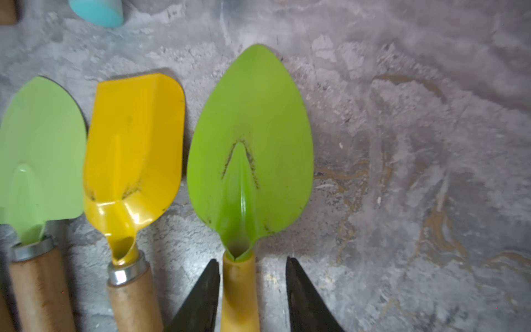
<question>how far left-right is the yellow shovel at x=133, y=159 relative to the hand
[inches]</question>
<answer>left: 2.7</answer>
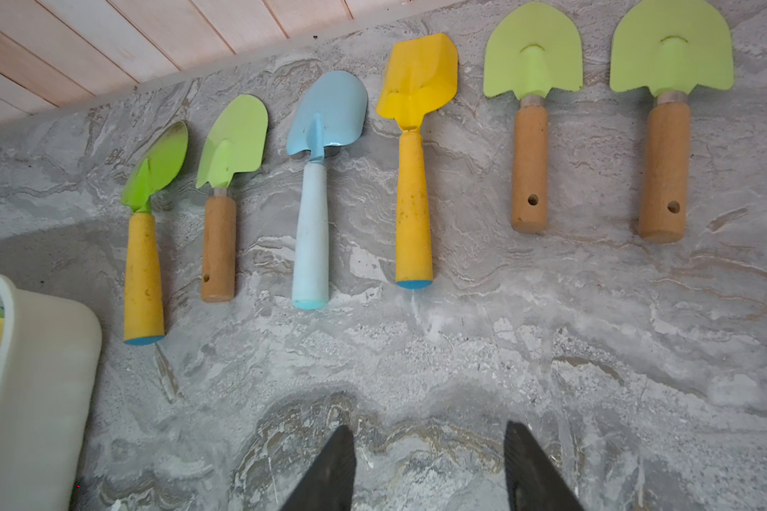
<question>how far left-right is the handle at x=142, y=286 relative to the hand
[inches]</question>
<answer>left: 9.3</answer>
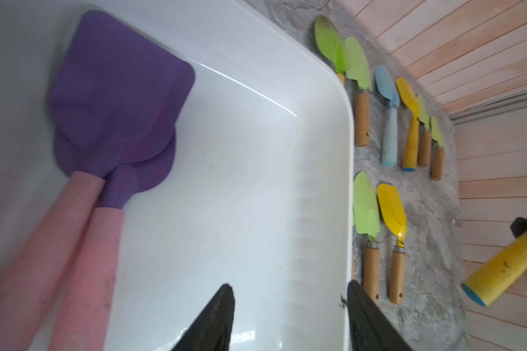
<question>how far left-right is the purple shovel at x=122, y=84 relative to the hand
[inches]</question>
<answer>left: 4.8</answer>
